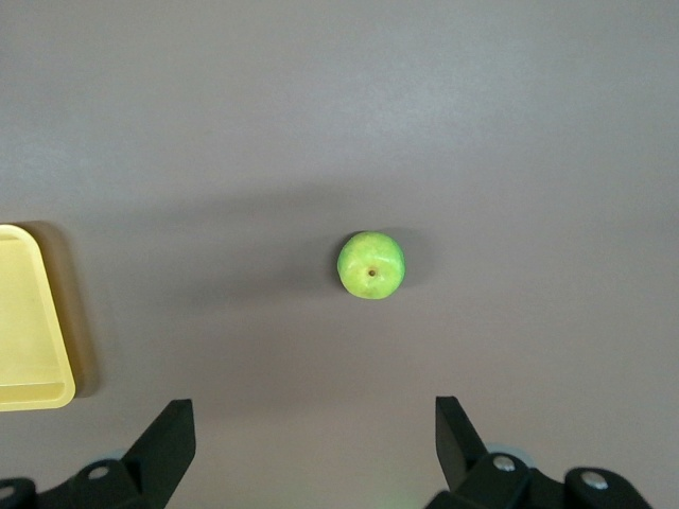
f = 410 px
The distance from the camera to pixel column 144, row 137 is 50.7 centimeters.
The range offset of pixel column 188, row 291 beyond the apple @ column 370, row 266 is 8.1 centimeters.
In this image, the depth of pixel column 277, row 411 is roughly 60.7 centimeters.
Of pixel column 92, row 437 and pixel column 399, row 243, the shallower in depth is pixel column 399, row 243.
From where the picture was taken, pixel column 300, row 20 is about 46.9 centimeters away.
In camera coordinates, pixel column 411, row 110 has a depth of 49.3 centimeters.
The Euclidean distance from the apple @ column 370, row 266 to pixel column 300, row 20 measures 29.5 centimeters.
